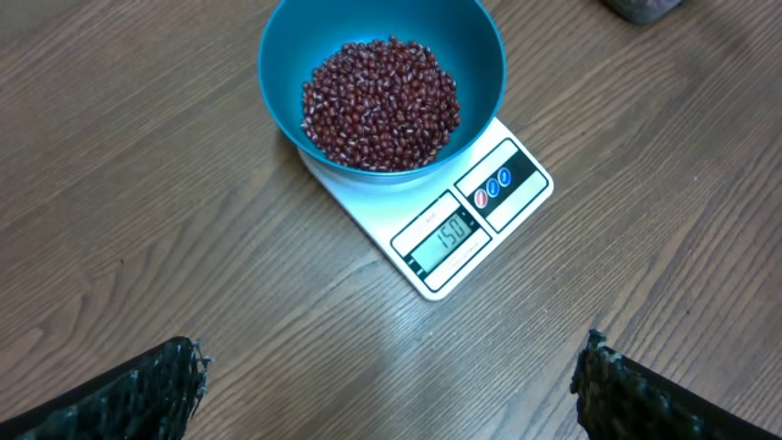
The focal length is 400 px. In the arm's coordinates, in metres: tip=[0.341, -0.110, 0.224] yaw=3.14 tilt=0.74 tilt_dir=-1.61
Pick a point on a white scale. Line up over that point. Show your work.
White scale: pixel (438, 219)
Spot straight below the gripper: (380, 343)
Offset right in the picture ≈ 0.046 m
Offset up in the picture ≈ 0.098 m
Picture right, in the arm's axes = (cos(yaw), sin(yaw)) = (cos(3.14), sin(3.14)) = (-1.000, 0.002)
Picture up, in the arm's axes = (-sin(yaw), cos(yaw)) = (-0.002, -1.000)
Move = offset right · picture right + offset up · picture up = 0.046 · (-1.000, 0.002) + 0.098 · (-0.002, -1.000) = (-0.046, -0.098) m
Target = tip + move = (0.341, -0.110) + (-0.046, -0.098) = (0.295, -0.208) m
Distance to move = √((-0.046)² + (-0.098)²) = 0.108 m
Lined up already (within 0.02 m)? 0.108 ≥ 0.02, so no
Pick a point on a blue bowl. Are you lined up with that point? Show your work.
Blue bowl: pixel (313, 25)
Spot straight below the gripper: (380, 343)
Offset right in the picture ≈ -0.055 m
Offset up in the picture ≈ 0.235 m
Picture right, in the arm's axes = (cos(yaw), sin(yaw)) = (cos(3.14), sin(3.14)) = (-1.000, 0.002)
Picture up, in the arm's axes = (-sin(yaw), cos(yaw)) = (-0.002, -1.000)
Move = offset right · picture right + offset up · picture up = -0.055 · (-1.000, 0.002) + 0.235 · (-0.002, -1.000) = (0.055, -0.235) m
Target = tip + move = (0.341, -0.110) + (0.055, -0.235) = (0.396, -0.345) m
Distance to move = √(0.055² + (-0.235)²) = 0.241 m
Lined up (within 0.02 m)? 0.241 ≥ 0.02, so no
